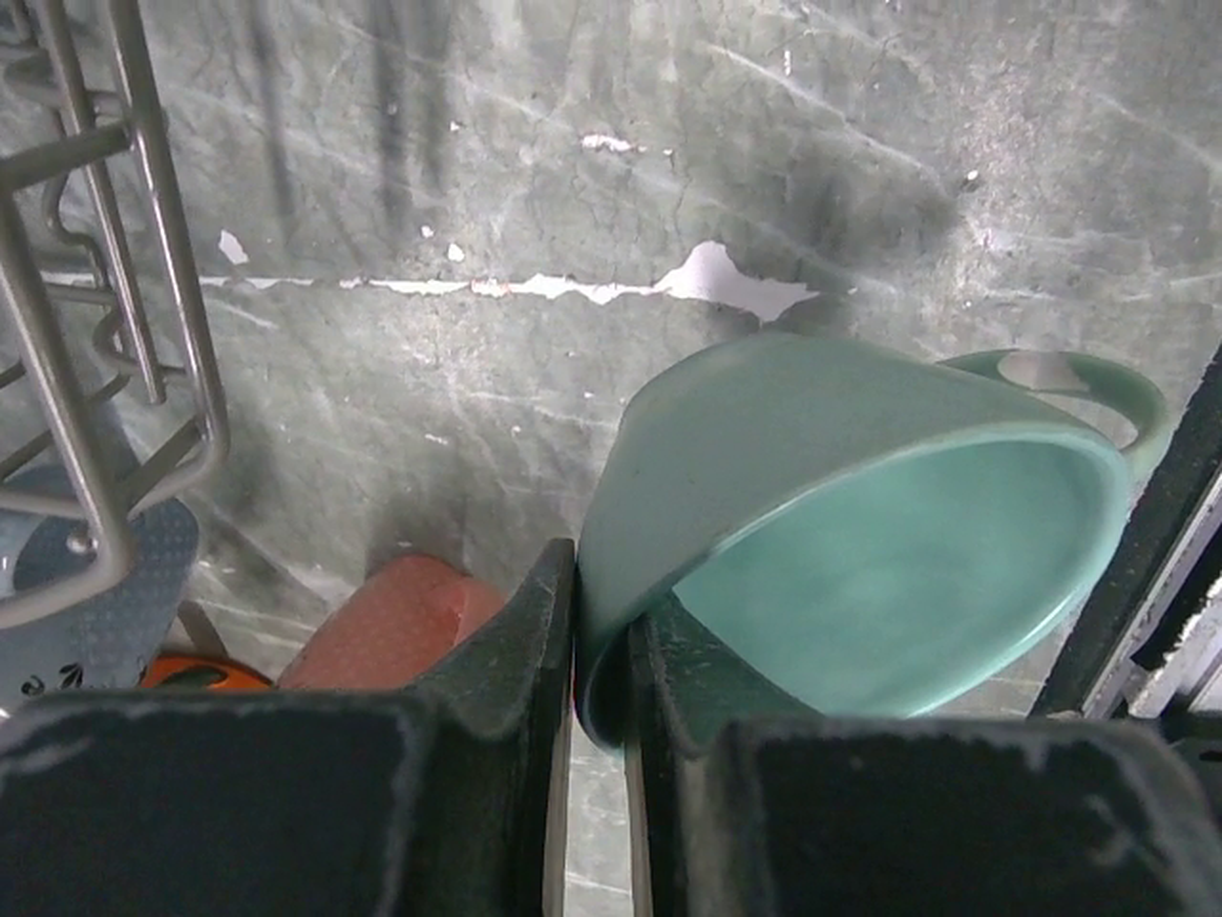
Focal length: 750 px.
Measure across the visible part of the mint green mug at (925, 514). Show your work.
Actual size ≈ 8.6 cm
Edges: (578, 550), (1131, 494)
Apparent size = √((1131 − 578)² + (550 − 494)²) = 556 px
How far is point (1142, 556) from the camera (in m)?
0.230
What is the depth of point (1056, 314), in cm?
18.6
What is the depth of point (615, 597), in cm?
10.5
